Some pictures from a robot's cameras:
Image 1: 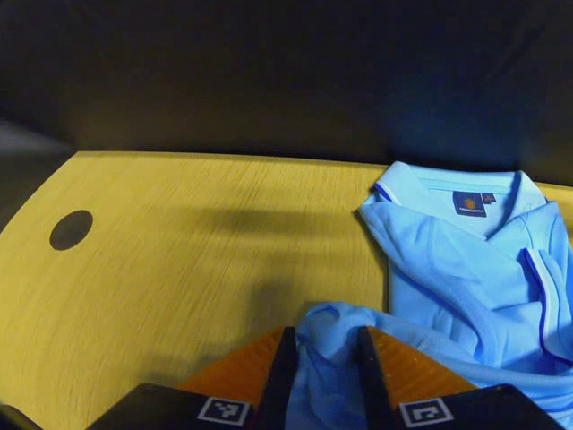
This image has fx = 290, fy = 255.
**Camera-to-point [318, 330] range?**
Around 0.139 m.

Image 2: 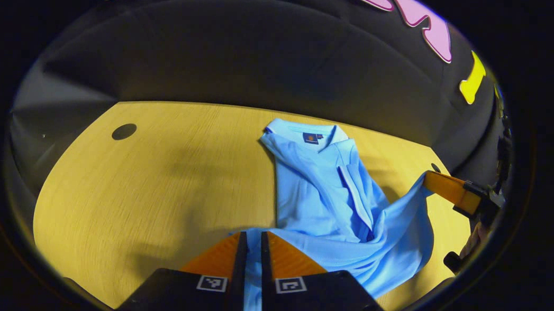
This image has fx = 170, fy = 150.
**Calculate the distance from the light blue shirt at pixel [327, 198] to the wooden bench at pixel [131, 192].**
Around 0.241 m.

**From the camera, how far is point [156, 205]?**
Around 0.148 m.

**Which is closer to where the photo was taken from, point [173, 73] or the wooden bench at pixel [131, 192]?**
The wooden bench at pixel [131, 192].

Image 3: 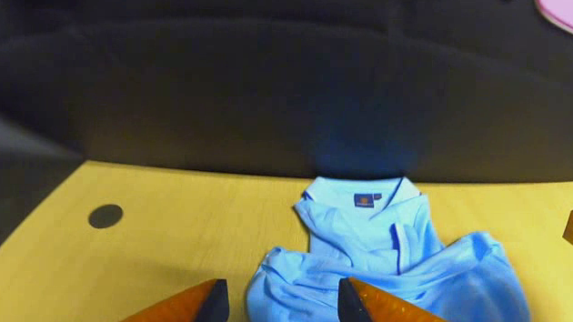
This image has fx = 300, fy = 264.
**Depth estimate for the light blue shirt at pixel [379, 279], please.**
Around 0.257 m.

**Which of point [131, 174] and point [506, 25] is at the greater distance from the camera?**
Point [131, 174].

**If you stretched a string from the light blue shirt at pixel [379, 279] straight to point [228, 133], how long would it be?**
Around 0.293 m.

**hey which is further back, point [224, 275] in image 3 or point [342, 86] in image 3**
Point [342, 86] in image 3.

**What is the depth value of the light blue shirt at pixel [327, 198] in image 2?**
Around 0.187 m.

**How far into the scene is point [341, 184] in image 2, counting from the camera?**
Around 0.227 m.

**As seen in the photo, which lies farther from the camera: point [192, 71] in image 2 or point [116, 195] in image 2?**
Point [192, 71] in image 2.

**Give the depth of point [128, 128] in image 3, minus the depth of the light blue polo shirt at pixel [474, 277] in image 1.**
0.264 m.

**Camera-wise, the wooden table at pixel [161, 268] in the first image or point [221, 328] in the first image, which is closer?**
Point [221, 328] in the first image.

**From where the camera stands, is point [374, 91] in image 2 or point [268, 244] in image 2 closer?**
Point [268, 244] in image 2.

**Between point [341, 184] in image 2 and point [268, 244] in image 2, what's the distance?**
Around 0.154 m.

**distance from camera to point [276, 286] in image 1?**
Around 0.173 m.

